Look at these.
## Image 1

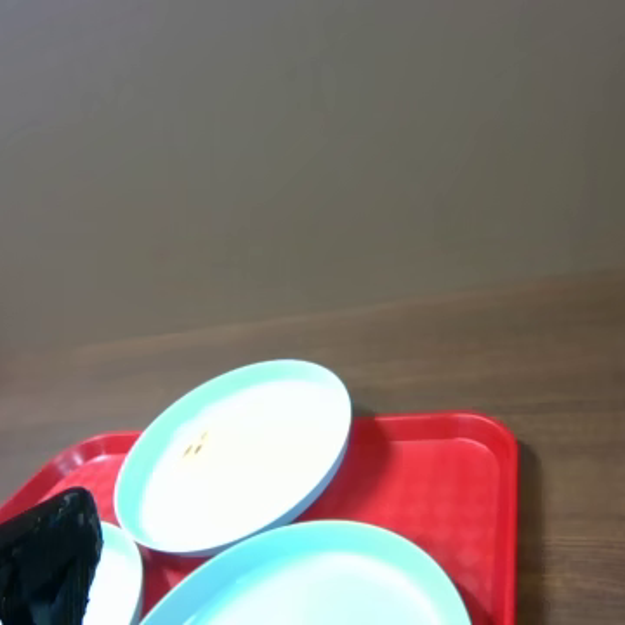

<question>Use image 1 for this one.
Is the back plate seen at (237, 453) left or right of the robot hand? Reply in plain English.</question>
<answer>Left, that's it.</answer>
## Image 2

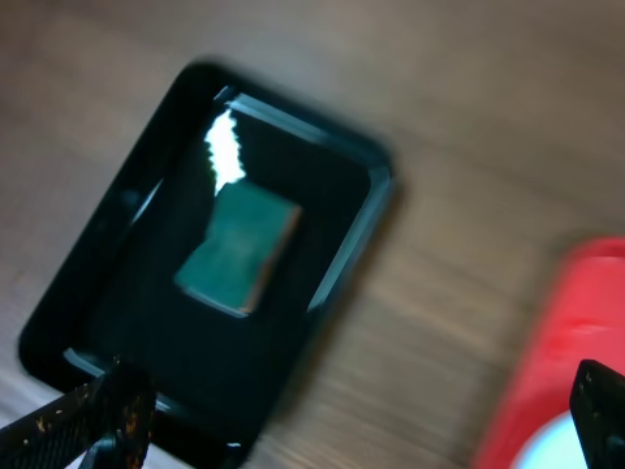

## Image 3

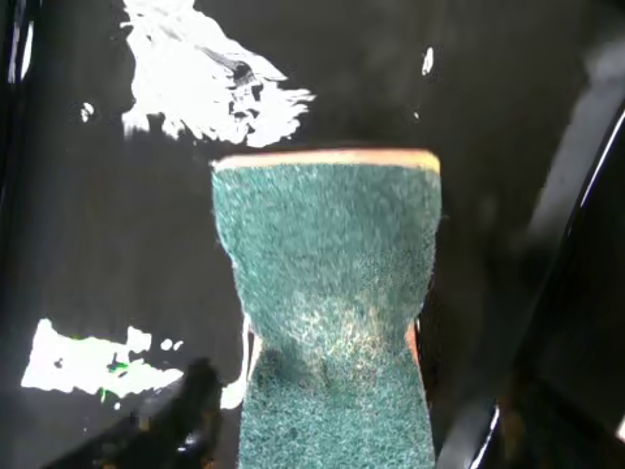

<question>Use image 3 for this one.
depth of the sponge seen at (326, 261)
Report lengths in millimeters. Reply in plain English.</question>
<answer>The depth is 102 mm.</answer>
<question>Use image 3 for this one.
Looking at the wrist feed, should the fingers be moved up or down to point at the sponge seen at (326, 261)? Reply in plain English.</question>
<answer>Up, as the camera sees it.</answer>
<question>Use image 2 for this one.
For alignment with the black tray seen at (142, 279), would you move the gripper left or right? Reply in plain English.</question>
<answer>Hmm, left.</answer>
